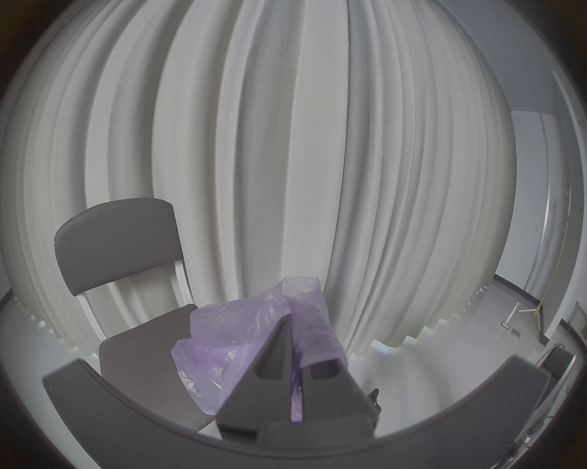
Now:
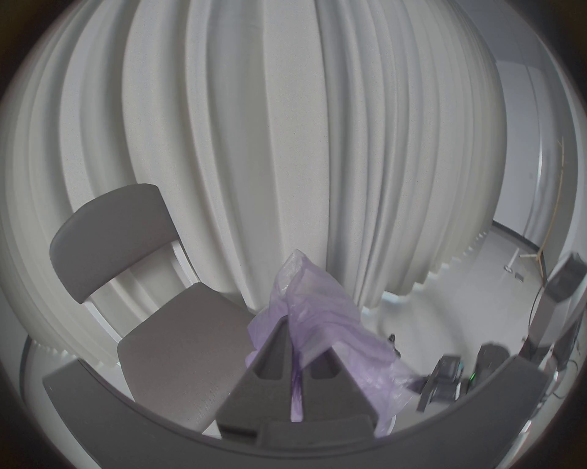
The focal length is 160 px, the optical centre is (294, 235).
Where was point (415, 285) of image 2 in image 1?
[408, 338]
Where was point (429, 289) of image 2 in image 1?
[422, 344]
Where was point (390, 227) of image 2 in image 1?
[389, 283]
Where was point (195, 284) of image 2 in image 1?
[189, 305]
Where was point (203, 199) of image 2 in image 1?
[214, 230]
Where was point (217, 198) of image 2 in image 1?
[227, 238]
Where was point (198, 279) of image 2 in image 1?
[192, 301]
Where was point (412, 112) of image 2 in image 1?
[426, 173]
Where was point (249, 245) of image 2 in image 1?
[249, 284]
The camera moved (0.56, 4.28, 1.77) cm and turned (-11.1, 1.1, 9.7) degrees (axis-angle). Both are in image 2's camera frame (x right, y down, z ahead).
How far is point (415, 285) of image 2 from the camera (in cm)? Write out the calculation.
In image 1: (408, 338)
Lens distortion: too large to triangulate
Depth ≈ 92.8 cm
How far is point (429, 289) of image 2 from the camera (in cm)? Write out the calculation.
In image 1: (422, 344)
Lens distortion: too large to triangulate
Depth ≈ 86.6 cm
